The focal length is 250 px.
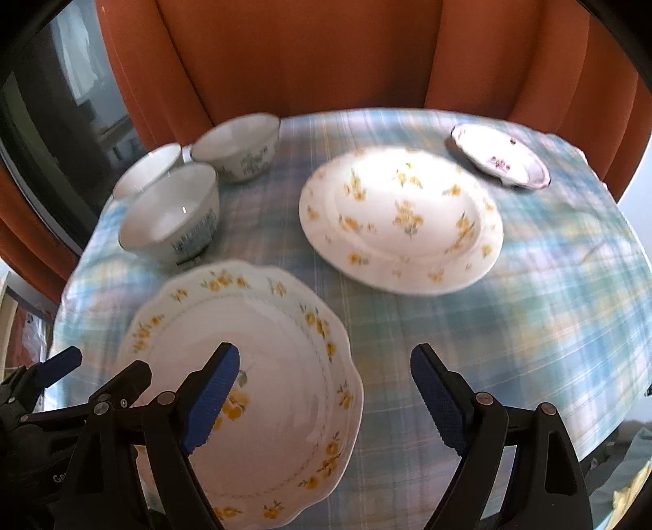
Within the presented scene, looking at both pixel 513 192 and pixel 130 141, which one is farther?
pixel 130 141

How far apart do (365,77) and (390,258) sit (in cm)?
38.0

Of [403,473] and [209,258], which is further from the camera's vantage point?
[209,258]

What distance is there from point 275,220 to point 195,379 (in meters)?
0.219

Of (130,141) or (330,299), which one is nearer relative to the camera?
(330,299)

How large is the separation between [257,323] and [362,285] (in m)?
0.096

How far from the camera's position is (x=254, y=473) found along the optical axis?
138 millimetres

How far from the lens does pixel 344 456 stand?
4.74 inches

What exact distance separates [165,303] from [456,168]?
0.343m

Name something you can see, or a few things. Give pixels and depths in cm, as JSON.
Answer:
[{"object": "tablecloth", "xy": [530, 294], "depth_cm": 19.4}, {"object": "round plate", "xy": [401, 220], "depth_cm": 24.8}, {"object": "scalloped plate", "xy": [253, 379], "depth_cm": 17.8}]

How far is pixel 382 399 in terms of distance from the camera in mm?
169

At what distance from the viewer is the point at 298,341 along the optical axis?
0.603 feet

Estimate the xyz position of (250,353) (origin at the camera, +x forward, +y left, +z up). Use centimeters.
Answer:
(18.8, 5.8, -5.8)

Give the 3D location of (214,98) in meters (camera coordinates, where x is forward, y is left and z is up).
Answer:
(0.349, 0.205, 0.340)

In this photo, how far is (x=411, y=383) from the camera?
0.172 m

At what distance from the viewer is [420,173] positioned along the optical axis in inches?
10.43

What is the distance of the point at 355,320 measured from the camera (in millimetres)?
204

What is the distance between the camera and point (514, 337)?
0.176 m
